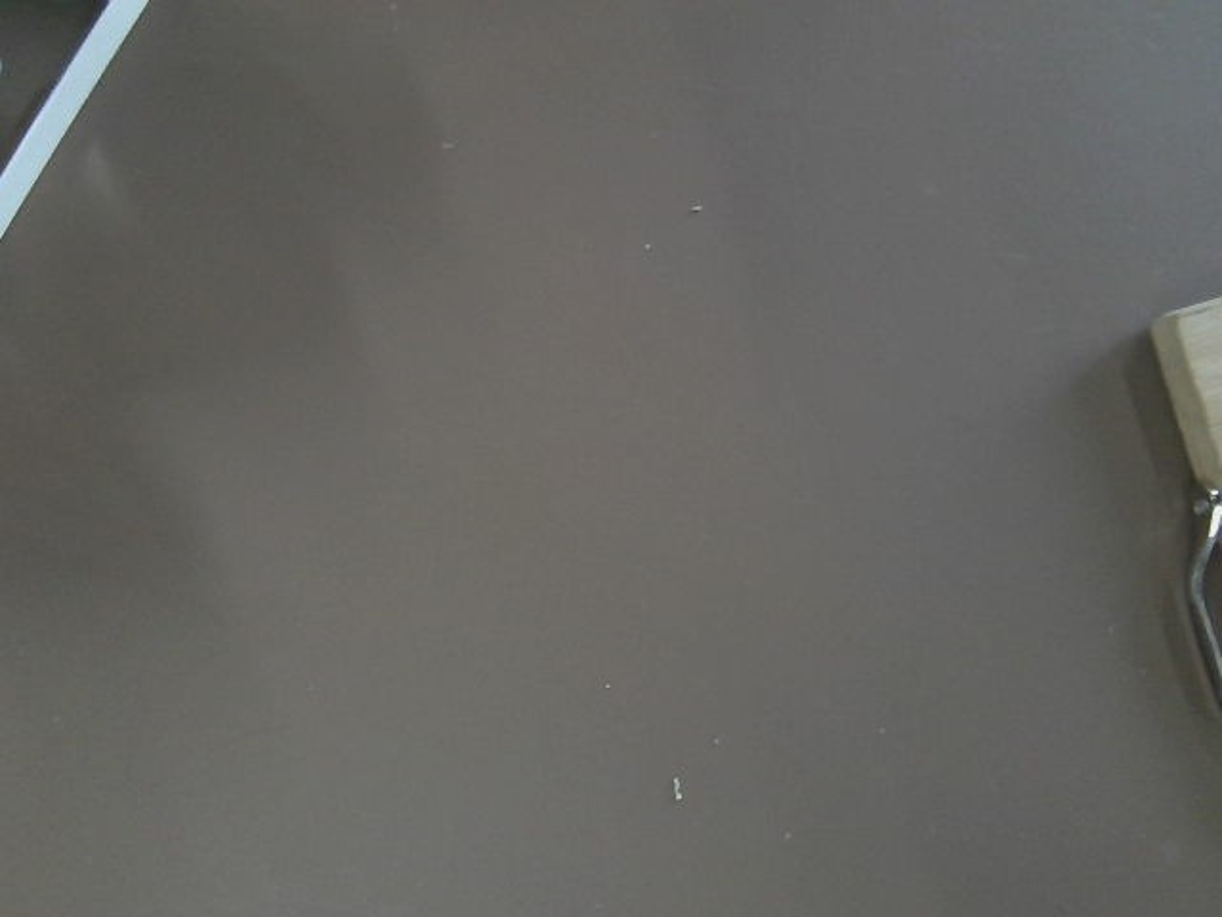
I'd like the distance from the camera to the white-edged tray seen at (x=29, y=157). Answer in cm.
31.2
